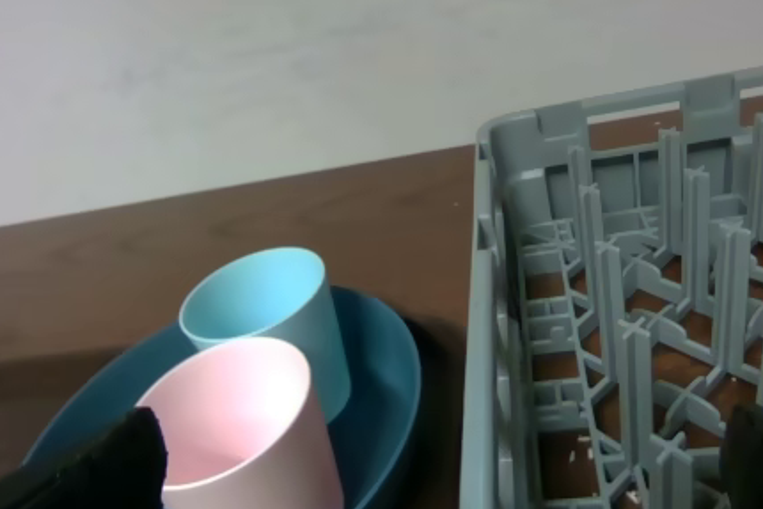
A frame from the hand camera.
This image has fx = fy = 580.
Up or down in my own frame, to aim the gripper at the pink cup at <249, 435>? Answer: down
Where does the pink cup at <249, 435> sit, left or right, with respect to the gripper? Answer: left
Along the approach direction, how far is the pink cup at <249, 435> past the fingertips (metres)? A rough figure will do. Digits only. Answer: 0.13
